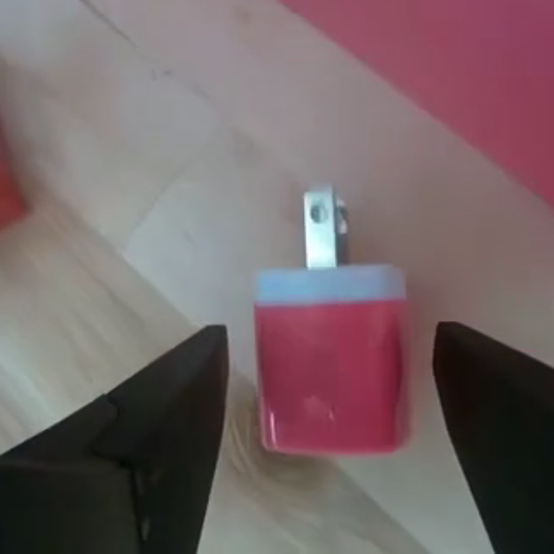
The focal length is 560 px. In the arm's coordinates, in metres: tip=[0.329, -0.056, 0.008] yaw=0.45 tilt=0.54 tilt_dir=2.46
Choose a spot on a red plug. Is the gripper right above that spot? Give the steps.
Red plug: at (329, 363)
Spot straight below the gripper: (339, 348)
Error right in the image ≈ 0.000 m
Error up in the image ≈ -0.002 m
Image right, in the arm's axes = (cos(yaw), sin(yaw)) = (cos(0.45), sin(0.45)) = (0.900, 0.435)
Image up, in the arm's axes = (-sin(yaw), cos(yaw)) = (-0.435, 0.900)
Move = error right × image right + error up × image up = 0.000 × (0.900, 0.435) + (-0.002) × (-0.435, 0.900) = (0.001, -0.002) m
Target = tip + move = (0.329, -0.056) + (0.001, -0.002) = (0.330, -0.058) m
Distance to move = √(0.001² + (-0.002)²) = 0.002 m
Lined up (within 0.02 m)? 0.002 < 0.02, so yes
